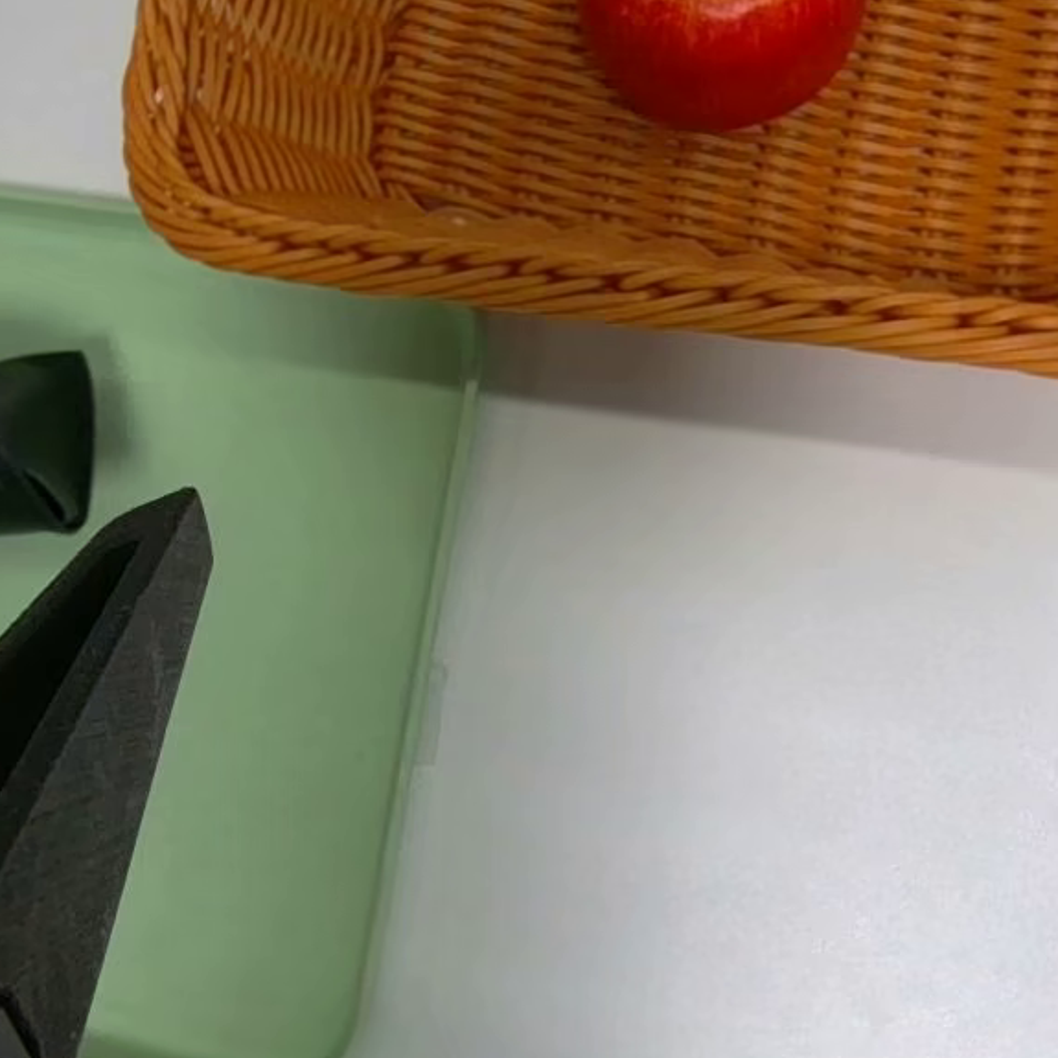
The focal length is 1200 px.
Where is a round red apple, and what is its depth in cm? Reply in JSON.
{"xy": [727, 0], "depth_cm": 28.5}
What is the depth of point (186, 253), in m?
0.298
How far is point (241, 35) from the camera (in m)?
0.319
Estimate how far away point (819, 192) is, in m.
0.349
